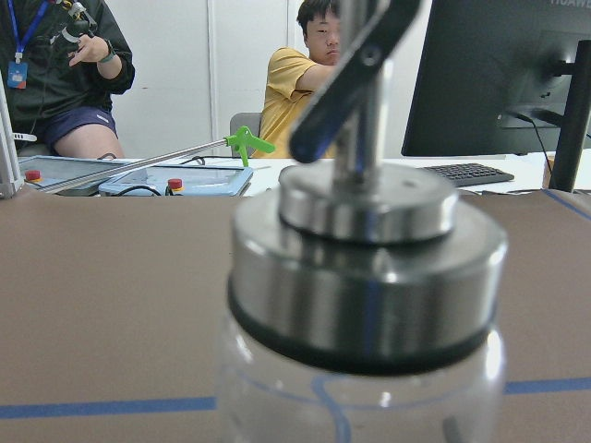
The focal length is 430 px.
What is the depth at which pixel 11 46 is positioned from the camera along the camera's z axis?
1.433 meters

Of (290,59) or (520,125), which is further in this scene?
(290,59)

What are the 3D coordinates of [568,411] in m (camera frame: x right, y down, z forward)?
(0.164, 0.116, 0.256)

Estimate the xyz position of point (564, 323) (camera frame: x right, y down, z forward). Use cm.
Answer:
(21.7, 8.4, 34.5)

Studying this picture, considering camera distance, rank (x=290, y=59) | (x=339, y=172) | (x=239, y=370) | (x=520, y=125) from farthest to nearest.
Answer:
(x=290, y=59) → (x=520, y=125) → (x=339, y=172) → (x=239, y=370)

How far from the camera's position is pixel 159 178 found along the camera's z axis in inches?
38.51

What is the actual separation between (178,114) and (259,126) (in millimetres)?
922

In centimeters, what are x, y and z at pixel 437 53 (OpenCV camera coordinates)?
(22.2, -26.3, 67.5)

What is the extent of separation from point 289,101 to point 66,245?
115.7 centimetres

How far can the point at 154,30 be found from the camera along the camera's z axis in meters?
2.222

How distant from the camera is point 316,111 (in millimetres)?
241

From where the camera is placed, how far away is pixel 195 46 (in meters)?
2.284

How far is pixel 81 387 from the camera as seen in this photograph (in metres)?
0.265

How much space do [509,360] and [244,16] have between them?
2.343 meters

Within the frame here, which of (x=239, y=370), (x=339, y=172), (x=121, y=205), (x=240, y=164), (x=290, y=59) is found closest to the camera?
(x=239, y=370)

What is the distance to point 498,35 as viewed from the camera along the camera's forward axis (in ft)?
2.280

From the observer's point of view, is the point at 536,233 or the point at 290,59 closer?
the point at 536,233

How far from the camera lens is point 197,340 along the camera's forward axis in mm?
311

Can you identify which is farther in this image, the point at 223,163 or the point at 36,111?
the point at 36,111

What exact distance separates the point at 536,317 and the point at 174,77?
2.310 meters

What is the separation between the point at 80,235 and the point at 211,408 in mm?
314

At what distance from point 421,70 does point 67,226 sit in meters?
0.561

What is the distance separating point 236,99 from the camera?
241.5 centimetres
